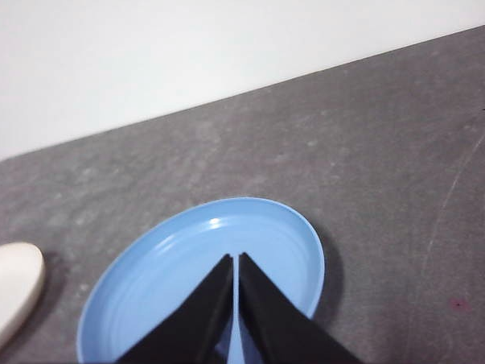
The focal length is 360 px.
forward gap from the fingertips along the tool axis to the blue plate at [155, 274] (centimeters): 18.5
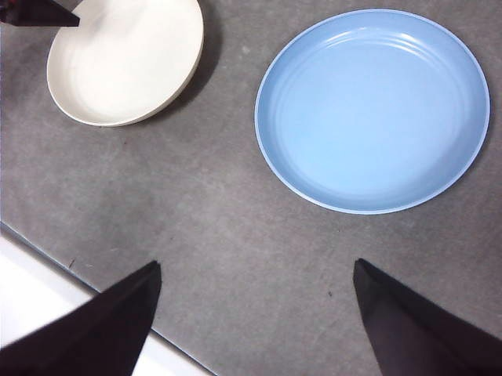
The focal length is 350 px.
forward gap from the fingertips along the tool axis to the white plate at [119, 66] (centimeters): 35.2
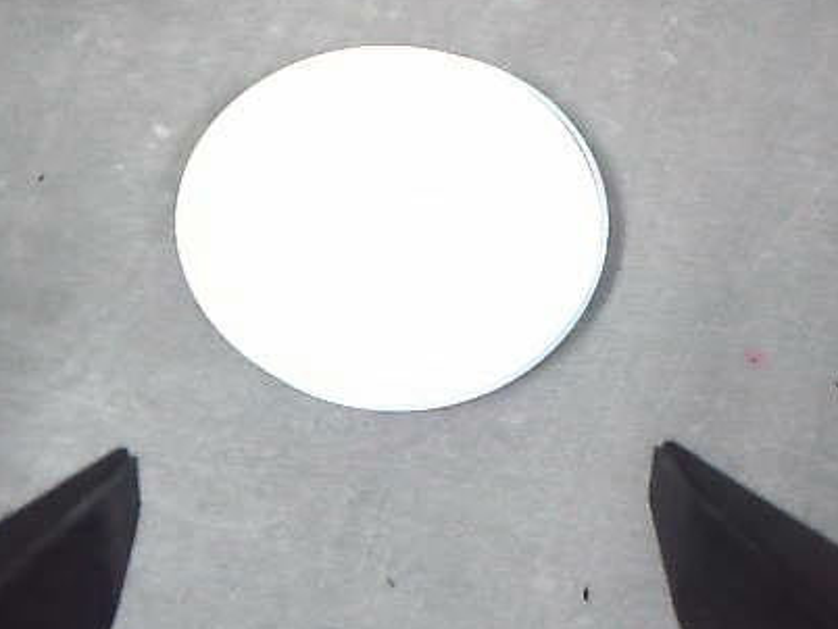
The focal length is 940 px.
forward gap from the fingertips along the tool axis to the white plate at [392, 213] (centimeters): 35.6
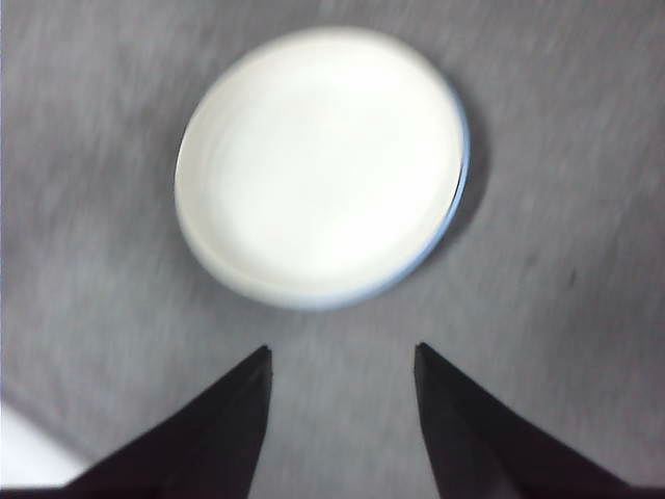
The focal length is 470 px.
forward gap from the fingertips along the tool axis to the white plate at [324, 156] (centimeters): 25.4
